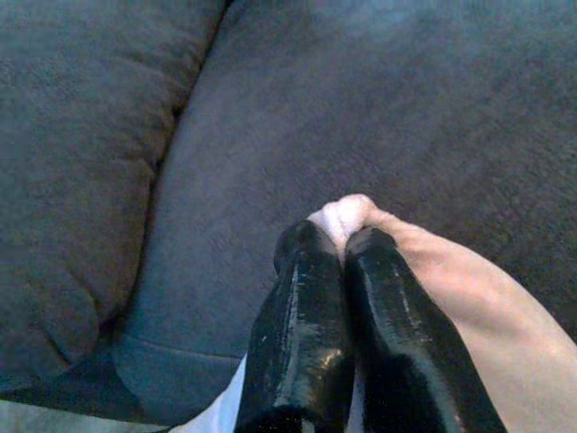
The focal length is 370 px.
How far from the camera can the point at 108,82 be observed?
0.270m

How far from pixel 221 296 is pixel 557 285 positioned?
17.4cm

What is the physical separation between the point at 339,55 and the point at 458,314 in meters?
0.219

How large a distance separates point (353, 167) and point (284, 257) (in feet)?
0.462

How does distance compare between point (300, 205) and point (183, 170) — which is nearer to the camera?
point (300, 205)

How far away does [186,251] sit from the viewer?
0.774 feet

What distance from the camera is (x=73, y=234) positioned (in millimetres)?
206

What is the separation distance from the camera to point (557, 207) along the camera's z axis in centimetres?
16.9

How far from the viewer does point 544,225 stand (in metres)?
0.169

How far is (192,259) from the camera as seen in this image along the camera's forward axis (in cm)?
23.2

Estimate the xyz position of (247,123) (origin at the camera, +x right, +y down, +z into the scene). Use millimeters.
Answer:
(-31, -68, 266)

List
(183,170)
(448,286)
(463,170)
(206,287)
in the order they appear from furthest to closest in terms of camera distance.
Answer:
1. (183,170)
2. (206,287)
3. (463,170)
4. (448,286)

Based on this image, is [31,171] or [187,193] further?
[187,193]

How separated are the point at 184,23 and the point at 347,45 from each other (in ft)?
0.693

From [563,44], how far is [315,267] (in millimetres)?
224

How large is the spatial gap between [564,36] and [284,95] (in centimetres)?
17.0

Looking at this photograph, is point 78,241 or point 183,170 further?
point 183,170

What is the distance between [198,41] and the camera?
0.390 meters

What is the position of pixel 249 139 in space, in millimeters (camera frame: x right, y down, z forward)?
(-28, -54, 255)

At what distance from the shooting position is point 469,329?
3.83 inches

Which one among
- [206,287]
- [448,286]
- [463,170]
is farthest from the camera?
[206,287]

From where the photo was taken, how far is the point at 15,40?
0.820ft

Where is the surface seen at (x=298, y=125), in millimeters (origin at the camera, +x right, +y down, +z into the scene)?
(6, -59, 240)
